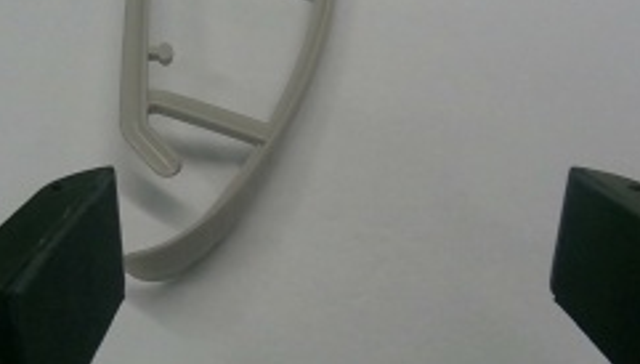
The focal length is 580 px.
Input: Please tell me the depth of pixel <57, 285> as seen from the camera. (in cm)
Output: 7.2 cm
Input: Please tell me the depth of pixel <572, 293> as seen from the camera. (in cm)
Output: 9.6 cm
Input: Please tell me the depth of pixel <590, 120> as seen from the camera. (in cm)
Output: 23.7 cm
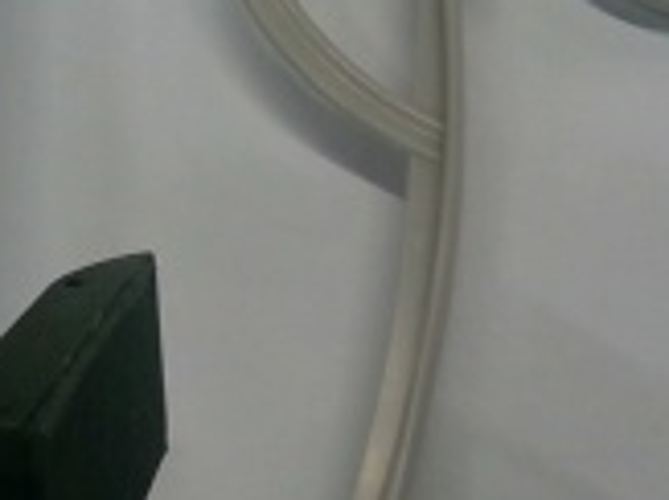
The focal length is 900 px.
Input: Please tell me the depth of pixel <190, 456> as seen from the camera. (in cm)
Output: 16.0 cm
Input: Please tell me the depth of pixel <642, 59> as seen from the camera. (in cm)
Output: 18.4 cm
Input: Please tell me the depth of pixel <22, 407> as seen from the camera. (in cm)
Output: 7.0 cm
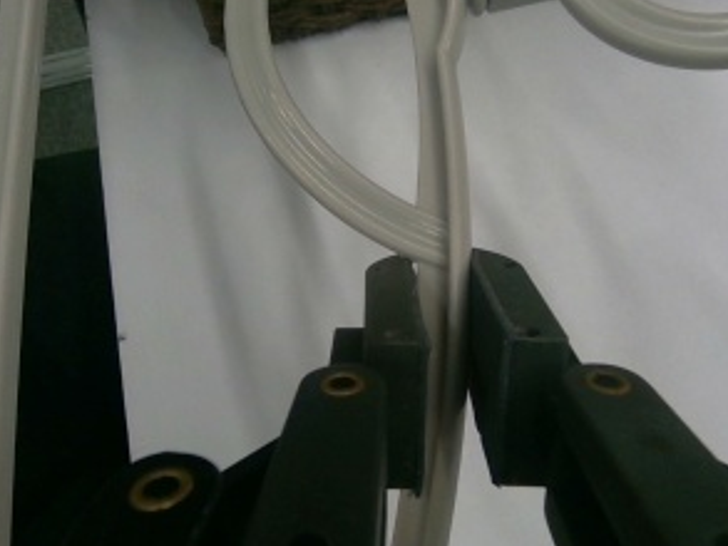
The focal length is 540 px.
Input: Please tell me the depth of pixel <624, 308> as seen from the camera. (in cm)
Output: 21.7 cm
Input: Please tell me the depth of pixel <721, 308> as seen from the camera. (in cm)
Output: 21.4 cm
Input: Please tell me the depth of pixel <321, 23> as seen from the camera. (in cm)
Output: 28.5 cm
